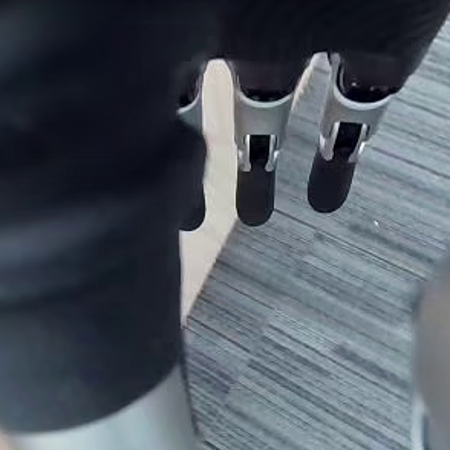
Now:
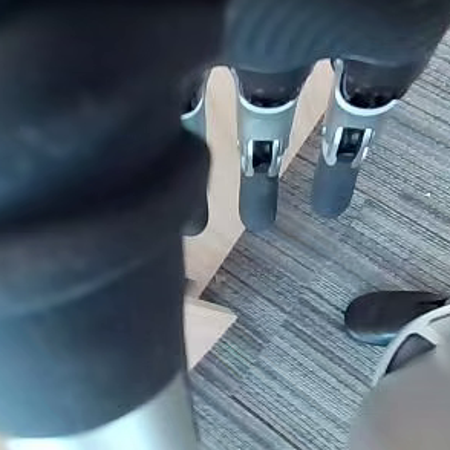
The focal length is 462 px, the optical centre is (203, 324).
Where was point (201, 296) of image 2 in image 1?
hidden
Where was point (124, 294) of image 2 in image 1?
on the gripper
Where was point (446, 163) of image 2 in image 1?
[388, 191]
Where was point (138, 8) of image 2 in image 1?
on the gripper
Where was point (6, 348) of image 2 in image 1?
on the gripper
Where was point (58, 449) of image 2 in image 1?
on the gripper
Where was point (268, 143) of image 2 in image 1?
on the gripper
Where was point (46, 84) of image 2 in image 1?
on the gripper
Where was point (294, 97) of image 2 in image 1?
on the gripper
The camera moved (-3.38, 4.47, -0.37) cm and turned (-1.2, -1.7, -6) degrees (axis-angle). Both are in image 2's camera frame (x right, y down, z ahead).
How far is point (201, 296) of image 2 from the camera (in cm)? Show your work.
In image 1: hidden, so can't triangulate
Depth ≈ 64.3 cm
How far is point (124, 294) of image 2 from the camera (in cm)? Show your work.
In image 1: it moves with the camera, so can't triangulate
Depth ≈ 5.3 cm
